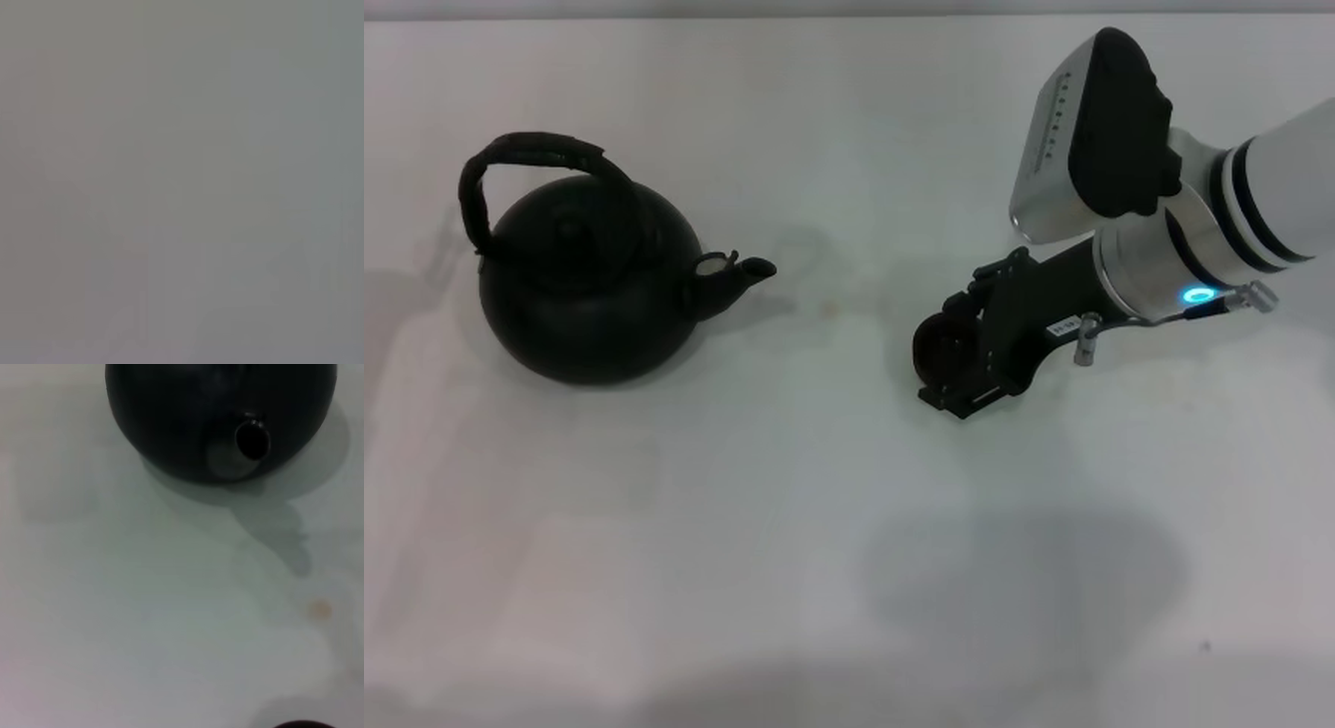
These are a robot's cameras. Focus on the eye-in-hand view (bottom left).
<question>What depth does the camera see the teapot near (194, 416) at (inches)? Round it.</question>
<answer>8 in</answer>
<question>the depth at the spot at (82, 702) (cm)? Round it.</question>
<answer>22 cm</answer>
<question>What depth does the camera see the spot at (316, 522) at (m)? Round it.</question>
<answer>0.27 m</answer>
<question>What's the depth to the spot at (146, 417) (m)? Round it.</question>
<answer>0.23 m</answer>
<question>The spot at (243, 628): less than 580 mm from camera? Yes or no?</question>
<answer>Yes</answer>
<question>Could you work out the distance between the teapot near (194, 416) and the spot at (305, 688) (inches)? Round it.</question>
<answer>5 in</answer>
